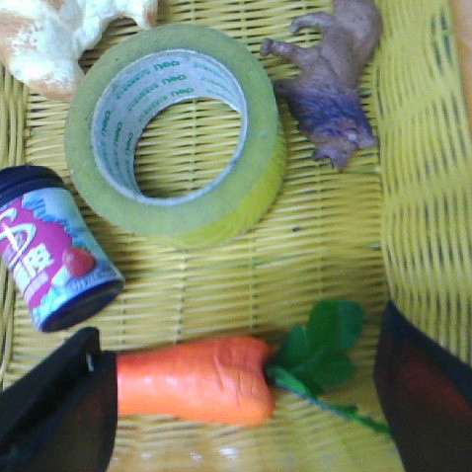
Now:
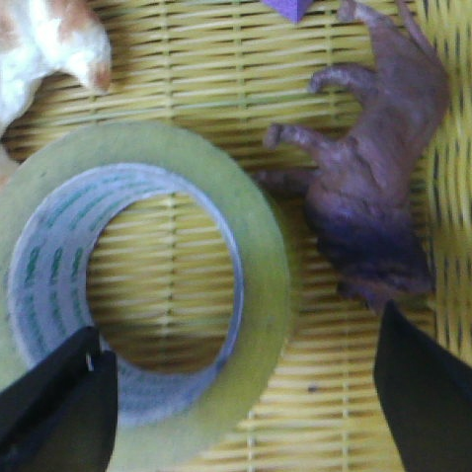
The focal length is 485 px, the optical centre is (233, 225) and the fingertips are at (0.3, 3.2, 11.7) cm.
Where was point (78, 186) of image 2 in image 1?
[139, 67]
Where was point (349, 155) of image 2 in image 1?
[316, 55]
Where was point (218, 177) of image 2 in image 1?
[231, 52]
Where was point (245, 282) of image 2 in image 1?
[248, 112]
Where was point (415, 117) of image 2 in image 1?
[358, 33]
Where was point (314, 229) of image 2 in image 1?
[294, 114]
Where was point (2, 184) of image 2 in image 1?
[80, 85]
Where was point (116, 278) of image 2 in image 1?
[153, 160]
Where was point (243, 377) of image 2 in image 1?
[247, 168]
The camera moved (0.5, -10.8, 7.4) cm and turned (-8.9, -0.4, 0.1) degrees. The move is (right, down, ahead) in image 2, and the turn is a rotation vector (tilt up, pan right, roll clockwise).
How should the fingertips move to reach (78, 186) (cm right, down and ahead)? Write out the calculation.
Same point in image 1: (139, 67)
Lens distortion: small
Without the rotation = (139, 67) rotated by (8.9, 0.4, -0.1) degrees = (136, -21)
Shift in y = -21 - 186 = -207 px
Pixels from centre = -21 - 225 = -246 px
Depth = (focal length * move down - pixels from centre * move ahead) / shift = (485 * (-10.8) - (-246) * 7.4) / (-207) = (-5238 - (-1820.4)) / (-207) = -3417.6 / (-207) = 16.5 cm
Right of the camera = (x - centre x) * depth / focal length = (78 - 233) * 16.5 / 485 = -5.3 cm
Down from the camera = (y - centre y) * depth / focal length = (186 - 225) * 16.5 / 485 = -1.3 cm
From the fingertips = (right, down, depth) - fingertips = (-5.3, -1.3, 16.5) - (0.3, 3.2, 11.7) = (-5.6, -4.5, 4.8) cm
Between the fingers? no
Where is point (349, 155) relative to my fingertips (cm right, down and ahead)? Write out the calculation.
Same point in image 1: (316, 55)
Lens distortion: small
Without the rotation = (316, 55) rotated by (8.9, 0.4, -0.1) degrees = (325, -36)
Shift in y = -36 - 155 = -191 px
Pixels from centre = -36 - 225 = -261 px
Depth = (focal length * move down - pixels from centre * move ahead) / shift = (485 * (-10.8) - (-261) * 7.4) / (-191) = (-5238 - (-1931.4)) / (-191) = -3306.6 / (-191) = 17.3 cm
Right of the camera = (x - centre x) * depth / focal length = (349 - 233) * 17.3 / 485 = 4.1 cm
Down from the camera = (y - centre y) * depth / focal length = (155 - 225) * 17.3 / 485 = -2.5 cm
From the fingertips = (right, down, depth) - fingertips = (4.1, -2.5, 17.3) - (0.3, 3.2, 11.7) = (3.8, -5.7, 5.6) cm
Between the fingers? no
